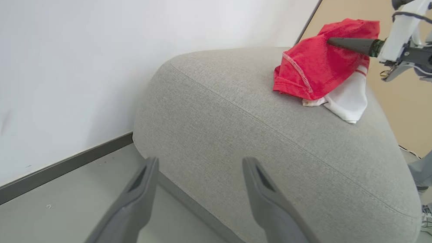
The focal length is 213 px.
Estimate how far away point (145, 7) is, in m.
0.415
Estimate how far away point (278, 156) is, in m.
0.326
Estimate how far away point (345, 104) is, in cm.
37.3
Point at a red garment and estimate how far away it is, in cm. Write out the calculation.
Pixel: (318, 66)
Opposite edges: (277, 91), (379, 24)
Size in pixels = √((379 − 277)² + (91 − 24)²) = 122 px
Actual size ≈ 20.3 cm
Distance from the camera = focal length × actual size / size in pixels = 213 × 20.3 / 122 = 35.4 cm
